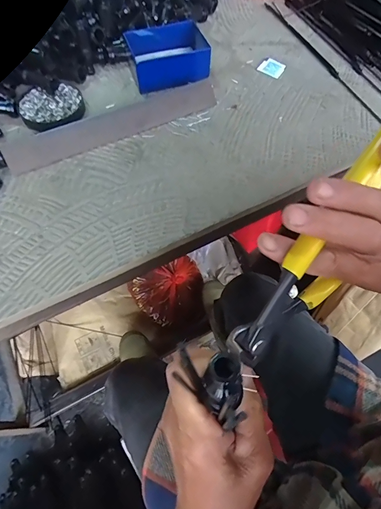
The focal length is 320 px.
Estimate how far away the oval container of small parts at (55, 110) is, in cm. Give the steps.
Edges: (20, 116), (82, 95)
Physical size ≈ 8.9 cm
Apparent size = √((82 − 20)² + (116 − 95)²) = 65 px
Distance from the camera = focal length × physical size ÷ apparent size = 320 × 8.9 ÷ 65 = 43.8 cm
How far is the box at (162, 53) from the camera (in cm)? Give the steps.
Edges: (134, 63), (210, 46)
Physical size ≈ 11.4 cm
Apparent size = √((210 − 134)² + (63 − 46)²) = 78 px
Distance from the camera = focal length × physical size ÷ apparent size = 320 × 11.4 ÷ 78 = 46.8 cm
